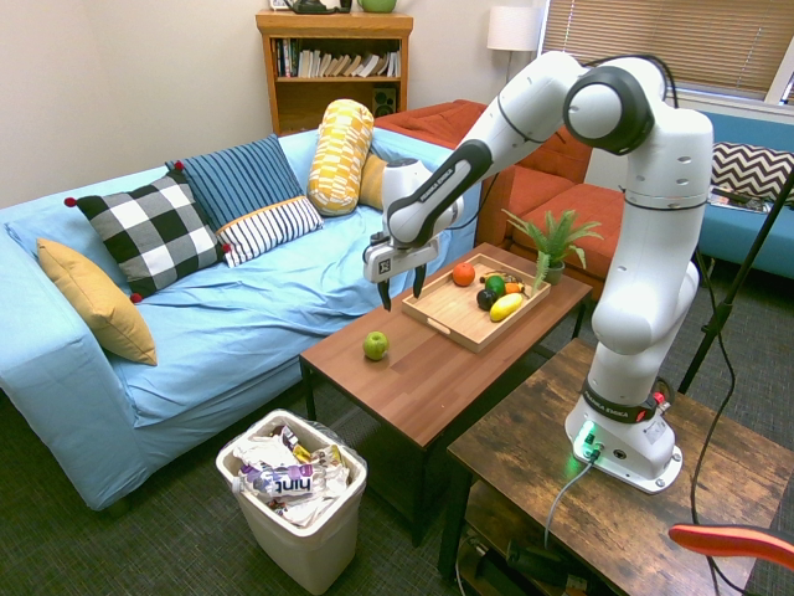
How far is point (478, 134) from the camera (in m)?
0.816
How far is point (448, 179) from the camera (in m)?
0.849
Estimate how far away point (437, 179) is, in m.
0.859
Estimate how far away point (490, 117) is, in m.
0.805
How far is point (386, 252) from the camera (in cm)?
108.2
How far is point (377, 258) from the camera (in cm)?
107.5
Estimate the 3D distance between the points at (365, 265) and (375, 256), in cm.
3.6
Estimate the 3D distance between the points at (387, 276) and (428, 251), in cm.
12.2
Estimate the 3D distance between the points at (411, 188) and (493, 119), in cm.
25.1
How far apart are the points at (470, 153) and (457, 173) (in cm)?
4.1
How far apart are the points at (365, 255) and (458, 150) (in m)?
0.335
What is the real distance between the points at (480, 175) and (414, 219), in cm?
14.5
